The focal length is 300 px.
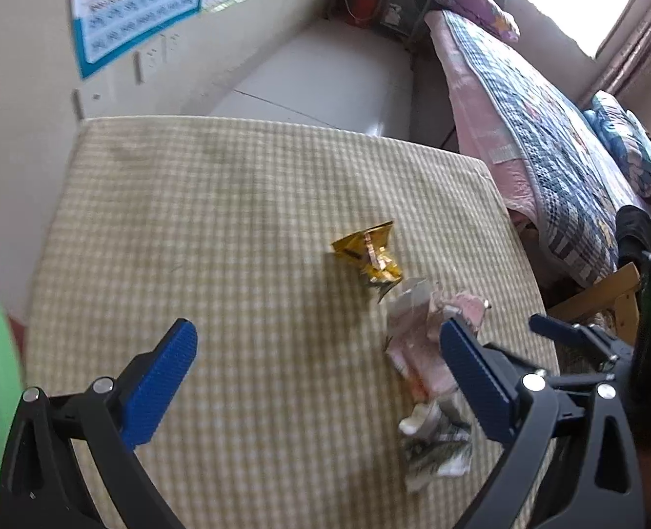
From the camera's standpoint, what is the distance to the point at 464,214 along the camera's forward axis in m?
0.33

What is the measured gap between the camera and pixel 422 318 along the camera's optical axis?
0.23 m

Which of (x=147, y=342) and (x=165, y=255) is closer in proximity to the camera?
(x=147, y=342)

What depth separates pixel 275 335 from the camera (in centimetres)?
21.1

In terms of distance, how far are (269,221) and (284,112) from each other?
91.4cm

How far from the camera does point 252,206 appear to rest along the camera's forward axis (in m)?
0.25

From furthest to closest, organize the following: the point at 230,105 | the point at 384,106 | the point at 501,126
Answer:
the point at 384,106
the point at 230,105
the point at 501,126

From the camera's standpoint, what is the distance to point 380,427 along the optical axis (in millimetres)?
202

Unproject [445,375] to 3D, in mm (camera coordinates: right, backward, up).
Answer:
(90, -203, -85)

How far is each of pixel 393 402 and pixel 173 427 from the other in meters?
0.16

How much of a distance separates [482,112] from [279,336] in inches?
24.68

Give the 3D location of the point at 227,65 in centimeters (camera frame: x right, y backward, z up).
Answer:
(-34.4, -84.2, 68.8)

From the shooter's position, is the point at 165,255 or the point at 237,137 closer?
the point at 165,255

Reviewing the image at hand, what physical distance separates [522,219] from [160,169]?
0.46 meters

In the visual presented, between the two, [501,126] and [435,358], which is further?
[501,126]

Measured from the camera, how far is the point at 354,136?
0.33 meters

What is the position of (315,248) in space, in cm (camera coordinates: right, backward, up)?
(-0.9, -25.1, 1.4)

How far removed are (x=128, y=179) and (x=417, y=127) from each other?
107.7 centimetres

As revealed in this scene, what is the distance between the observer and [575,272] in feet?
1.35

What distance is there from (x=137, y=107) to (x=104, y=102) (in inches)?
5.01

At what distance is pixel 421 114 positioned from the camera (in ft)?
3.48

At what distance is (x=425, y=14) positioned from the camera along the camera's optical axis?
52.87 inches

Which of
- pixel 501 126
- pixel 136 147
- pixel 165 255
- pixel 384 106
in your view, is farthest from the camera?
pixel 384 106
